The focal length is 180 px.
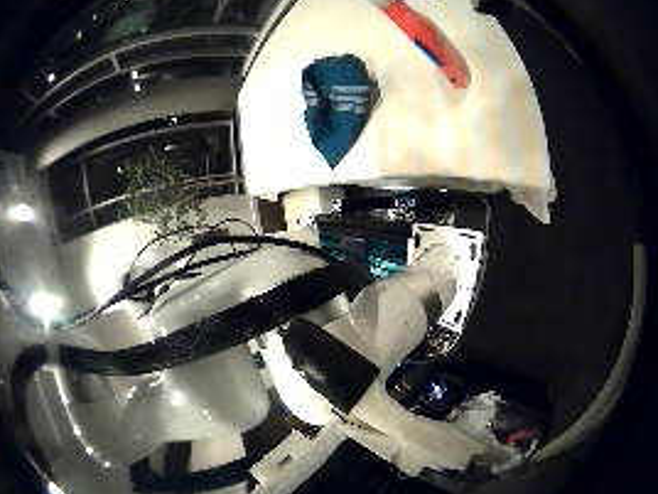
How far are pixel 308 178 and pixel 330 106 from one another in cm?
29.9

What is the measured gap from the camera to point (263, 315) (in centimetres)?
10.5

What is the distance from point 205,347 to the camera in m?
0.093

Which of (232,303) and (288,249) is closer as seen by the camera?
(232,303)

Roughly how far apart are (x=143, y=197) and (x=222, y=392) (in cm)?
273.4

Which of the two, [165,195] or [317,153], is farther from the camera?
[165,195]

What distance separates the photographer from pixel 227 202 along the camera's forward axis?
3.203 metres

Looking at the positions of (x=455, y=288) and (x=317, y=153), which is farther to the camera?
(x=317, y=153)

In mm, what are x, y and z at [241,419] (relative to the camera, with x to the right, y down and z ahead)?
(-75, 156, 115)

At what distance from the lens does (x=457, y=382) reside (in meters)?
0.680

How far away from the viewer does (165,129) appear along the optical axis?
7.417 feet

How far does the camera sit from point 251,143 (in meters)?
1.160

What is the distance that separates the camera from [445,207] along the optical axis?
1.680 feet

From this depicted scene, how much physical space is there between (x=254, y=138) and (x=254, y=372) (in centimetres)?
135.5

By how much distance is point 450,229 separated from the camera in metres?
0.299

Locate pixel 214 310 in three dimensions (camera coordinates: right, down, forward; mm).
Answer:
(-79, 44, 111)

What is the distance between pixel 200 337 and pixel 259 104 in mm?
1310
